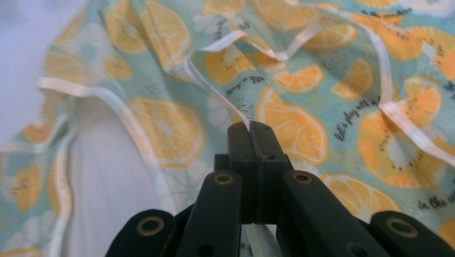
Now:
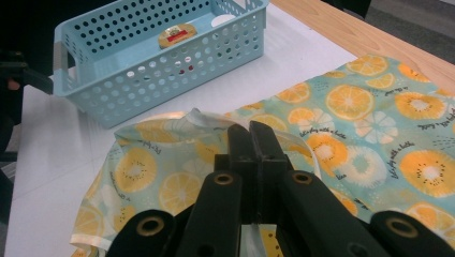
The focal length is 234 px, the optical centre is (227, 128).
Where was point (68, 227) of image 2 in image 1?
[30, 78]
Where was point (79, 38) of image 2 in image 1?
out of view
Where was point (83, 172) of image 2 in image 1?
[46, 22]
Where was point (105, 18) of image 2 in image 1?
out of view
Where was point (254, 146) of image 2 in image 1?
on the gripper
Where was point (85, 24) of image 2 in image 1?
out of view
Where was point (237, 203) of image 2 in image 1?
on the gripper
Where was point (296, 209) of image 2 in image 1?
on the gripper
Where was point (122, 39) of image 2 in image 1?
out of view
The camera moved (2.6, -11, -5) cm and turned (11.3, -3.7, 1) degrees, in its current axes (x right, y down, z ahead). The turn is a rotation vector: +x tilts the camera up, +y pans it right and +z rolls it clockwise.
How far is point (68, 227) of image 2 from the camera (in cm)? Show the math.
Same point in image 1: (30, 78)
Lens distortion: small
Corrected for the turn = (30, 78) rotated by (-11.3, 3.7, -1) degrees = (58, 129)
Shift in y = 129 - 227 = -98 px
Pixels from centre = 129 - 128 = 1 px
Depth = (focal length · move down - pixels from centre · move ahead) / shift = (234 · (-11) - 1 · (-5)) / (-98) = (-2574 - (-5)) / (-98) = -2569 / (-98) = 26.2 cm
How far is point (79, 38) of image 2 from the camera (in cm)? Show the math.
Same point in image 1: out of view, so can't triangulate
Depth ≈ 41.0 cm
